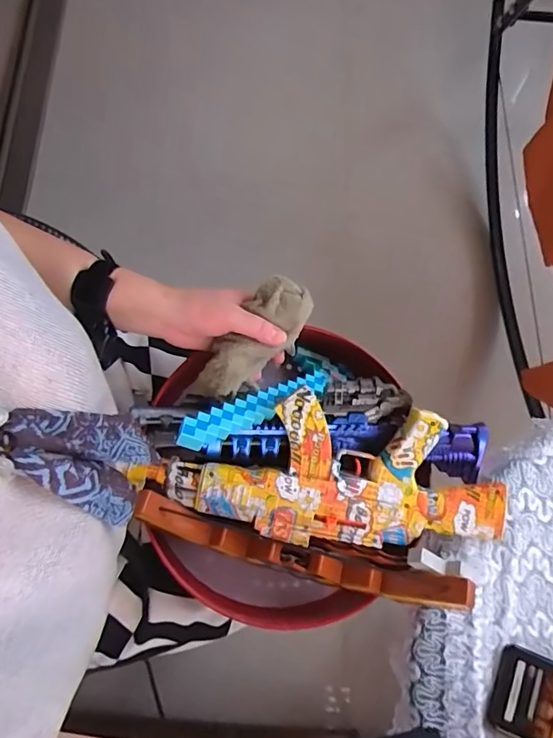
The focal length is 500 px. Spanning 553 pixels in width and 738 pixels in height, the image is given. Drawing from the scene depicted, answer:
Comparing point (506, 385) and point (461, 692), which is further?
point (506, 385)

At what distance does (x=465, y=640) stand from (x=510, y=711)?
0.071 metres

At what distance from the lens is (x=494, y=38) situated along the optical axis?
46.62 inches

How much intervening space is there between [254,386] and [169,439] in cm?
10.2

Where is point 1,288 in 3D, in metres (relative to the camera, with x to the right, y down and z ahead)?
(-0.161, -0.047, 0.290)

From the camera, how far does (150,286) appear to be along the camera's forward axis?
0.479 metres

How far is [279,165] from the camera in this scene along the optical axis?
2.511m

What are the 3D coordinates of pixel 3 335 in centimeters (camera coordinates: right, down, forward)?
(-15.7, -1.9, 28.4)

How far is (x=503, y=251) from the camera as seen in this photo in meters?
1.316

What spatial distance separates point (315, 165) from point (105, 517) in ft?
7.781

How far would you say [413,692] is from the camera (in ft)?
1.595

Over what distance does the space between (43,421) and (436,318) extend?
1.340 metres

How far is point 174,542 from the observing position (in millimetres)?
558

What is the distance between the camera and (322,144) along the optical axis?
7.680 ft

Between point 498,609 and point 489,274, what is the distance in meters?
1.067

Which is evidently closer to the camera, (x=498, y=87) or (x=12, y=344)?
(x=12, y=344)

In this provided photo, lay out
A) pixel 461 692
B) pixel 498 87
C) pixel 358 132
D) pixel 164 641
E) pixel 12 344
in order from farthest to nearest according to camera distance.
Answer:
1. pixel 358 132
2. pixel 498 87
3. pixel 164 641
4. pixel 461 692
5. pixel 12 344

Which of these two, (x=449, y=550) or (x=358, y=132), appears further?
(x=358, y=132)

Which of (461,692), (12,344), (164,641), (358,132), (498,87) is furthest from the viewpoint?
(358,132)

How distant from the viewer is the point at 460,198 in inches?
56.86

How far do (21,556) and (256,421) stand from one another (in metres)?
0.261

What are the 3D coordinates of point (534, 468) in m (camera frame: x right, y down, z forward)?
(0.277, 0.107, 0.533)

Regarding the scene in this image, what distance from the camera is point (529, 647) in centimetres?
49.6
